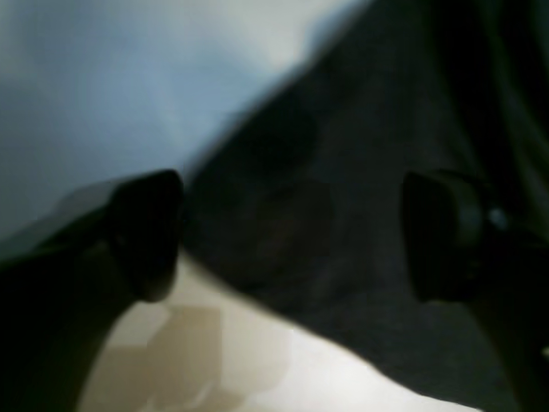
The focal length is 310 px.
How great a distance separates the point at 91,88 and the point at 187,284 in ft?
0.232

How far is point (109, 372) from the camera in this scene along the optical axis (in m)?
0.105

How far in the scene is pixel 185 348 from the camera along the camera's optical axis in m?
0.112

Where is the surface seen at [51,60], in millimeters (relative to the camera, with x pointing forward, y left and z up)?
(100, 68, 44)

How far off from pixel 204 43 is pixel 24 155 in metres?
0.067

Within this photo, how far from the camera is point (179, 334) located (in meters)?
0.112

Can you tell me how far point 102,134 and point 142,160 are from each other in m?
0.014

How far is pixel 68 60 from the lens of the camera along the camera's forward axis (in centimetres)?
10.1

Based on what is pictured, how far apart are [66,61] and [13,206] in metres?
0.047

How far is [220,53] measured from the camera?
11.5cm

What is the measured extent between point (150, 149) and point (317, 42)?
0.080 meters

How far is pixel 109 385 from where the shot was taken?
0.104 m

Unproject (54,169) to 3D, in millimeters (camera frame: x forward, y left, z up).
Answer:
(100, 67, 11)

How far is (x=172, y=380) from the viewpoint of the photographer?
11.1cm

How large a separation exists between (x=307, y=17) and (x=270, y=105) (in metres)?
0.042

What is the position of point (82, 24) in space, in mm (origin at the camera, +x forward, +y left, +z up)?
(102, 60, 57)

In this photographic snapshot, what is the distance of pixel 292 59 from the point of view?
0.125 m

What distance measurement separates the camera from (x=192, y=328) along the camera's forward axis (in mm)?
113
